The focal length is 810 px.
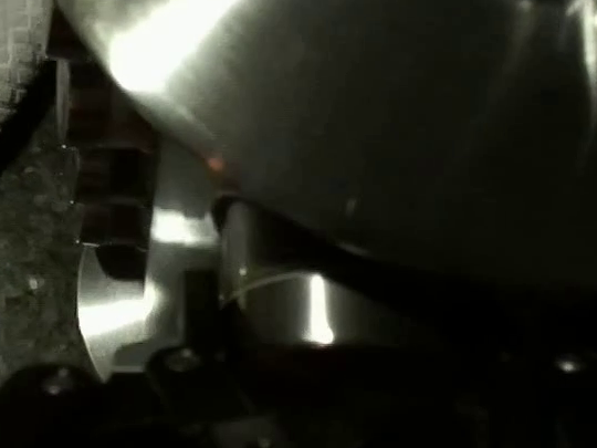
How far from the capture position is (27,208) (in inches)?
17.76

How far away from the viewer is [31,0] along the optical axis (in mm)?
463

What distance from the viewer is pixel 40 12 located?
0.46 m

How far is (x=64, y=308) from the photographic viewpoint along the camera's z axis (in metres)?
0.44
